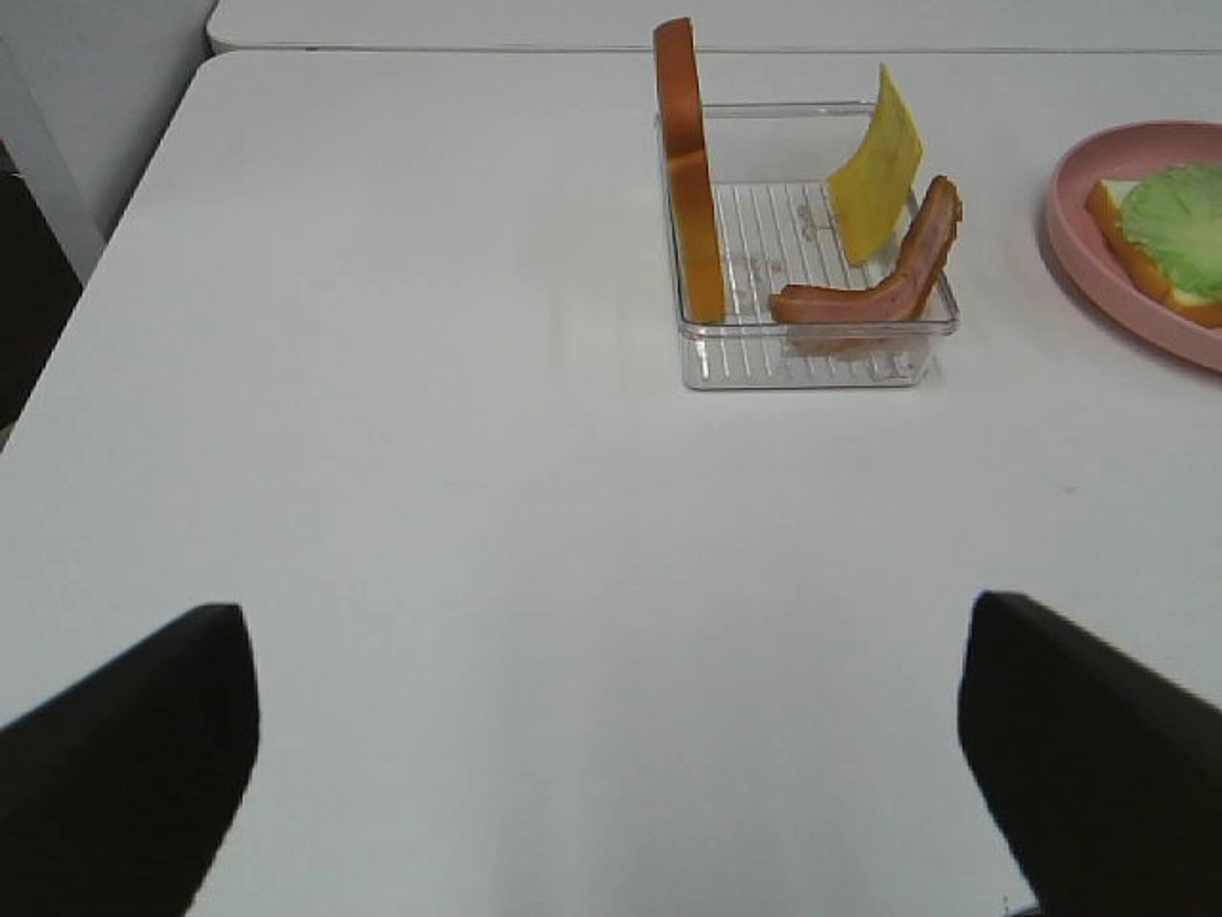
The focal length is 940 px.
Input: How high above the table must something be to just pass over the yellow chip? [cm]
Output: about 7.0 centimetres
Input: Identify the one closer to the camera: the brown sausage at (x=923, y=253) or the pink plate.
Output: the brown sausage
